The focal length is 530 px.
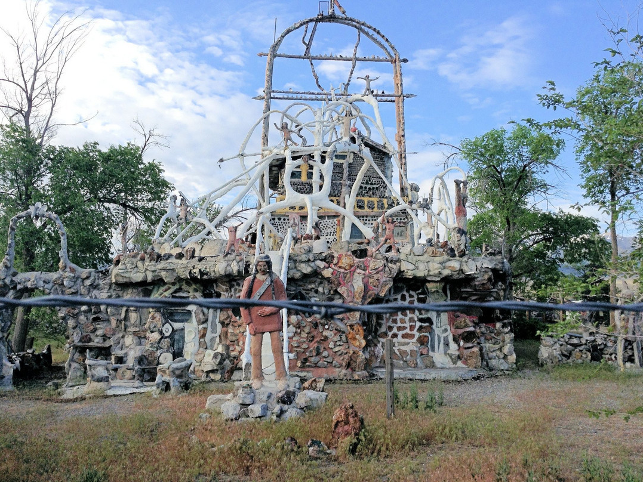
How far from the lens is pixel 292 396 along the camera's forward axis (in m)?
7.92

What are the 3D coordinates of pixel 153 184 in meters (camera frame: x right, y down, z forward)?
(-6.13, -2.06, 19.35)

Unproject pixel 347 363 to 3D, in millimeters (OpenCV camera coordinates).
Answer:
(573, 2676, 11554)

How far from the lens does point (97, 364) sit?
1046 cm

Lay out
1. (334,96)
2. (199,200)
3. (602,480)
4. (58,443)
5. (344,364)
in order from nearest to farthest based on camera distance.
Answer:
(602,480) < (58,443) < (344,364) < (199,200) < (334,96)

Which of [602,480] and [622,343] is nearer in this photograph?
[602,480]

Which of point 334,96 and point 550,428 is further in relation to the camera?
point 334,96

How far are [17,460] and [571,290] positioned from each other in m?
6.40

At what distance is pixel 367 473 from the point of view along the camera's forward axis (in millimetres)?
5597

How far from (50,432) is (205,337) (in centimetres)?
521

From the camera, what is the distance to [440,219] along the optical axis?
14.2 metres

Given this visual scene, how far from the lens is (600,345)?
14.5 m

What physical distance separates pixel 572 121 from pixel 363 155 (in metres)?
8.86

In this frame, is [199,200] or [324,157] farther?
[324,157]

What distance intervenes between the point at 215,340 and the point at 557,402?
725 centimetres

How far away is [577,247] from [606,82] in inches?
598

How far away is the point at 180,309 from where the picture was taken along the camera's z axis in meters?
12.5

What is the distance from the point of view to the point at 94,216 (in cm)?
1743

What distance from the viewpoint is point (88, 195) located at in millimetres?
18301

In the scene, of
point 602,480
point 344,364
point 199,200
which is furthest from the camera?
point 199,200

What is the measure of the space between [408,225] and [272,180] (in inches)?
229

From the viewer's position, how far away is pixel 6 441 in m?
6.58

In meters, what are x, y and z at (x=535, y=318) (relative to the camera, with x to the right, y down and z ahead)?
(8.88, 3.23, 21.95)
